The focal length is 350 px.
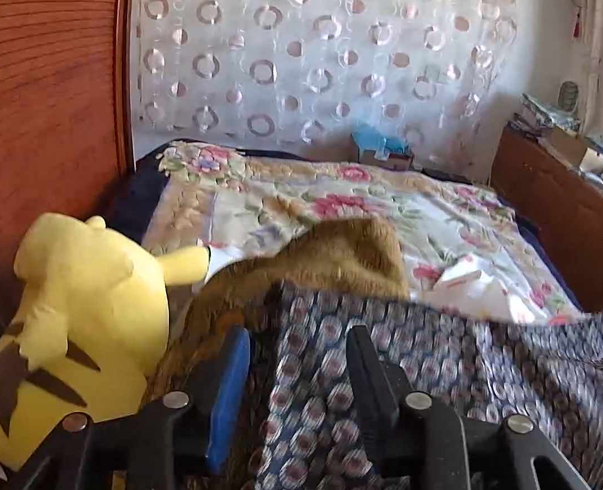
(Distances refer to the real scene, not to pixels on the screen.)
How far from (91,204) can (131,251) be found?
548 millimetres

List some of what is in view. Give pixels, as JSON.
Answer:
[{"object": "dark patterned garment", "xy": [447, 379]}]

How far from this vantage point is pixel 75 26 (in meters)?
0.54

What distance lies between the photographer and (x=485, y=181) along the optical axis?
197.1 cm

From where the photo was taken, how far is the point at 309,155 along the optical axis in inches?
73.60

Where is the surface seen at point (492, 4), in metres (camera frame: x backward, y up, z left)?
(-1.344, 1.332, -1.053)

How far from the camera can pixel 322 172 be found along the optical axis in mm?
1181

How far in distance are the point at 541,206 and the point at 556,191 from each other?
0.14 meters

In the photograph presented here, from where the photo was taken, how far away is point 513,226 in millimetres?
1089

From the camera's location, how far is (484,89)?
5.335 feet

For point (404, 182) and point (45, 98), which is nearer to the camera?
point (45, 98)

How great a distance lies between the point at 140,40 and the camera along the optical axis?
1.46 metres

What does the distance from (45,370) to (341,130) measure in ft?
5.80

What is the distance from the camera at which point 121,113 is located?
873 millimetres

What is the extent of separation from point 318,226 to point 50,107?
64.3cm

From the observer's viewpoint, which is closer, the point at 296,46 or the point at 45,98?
the point at 45,98

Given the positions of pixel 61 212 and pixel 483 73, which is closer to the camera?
pixel 61 212

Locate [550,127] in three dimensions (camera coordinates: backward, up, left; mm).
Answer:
(-1415, 633, -1322)
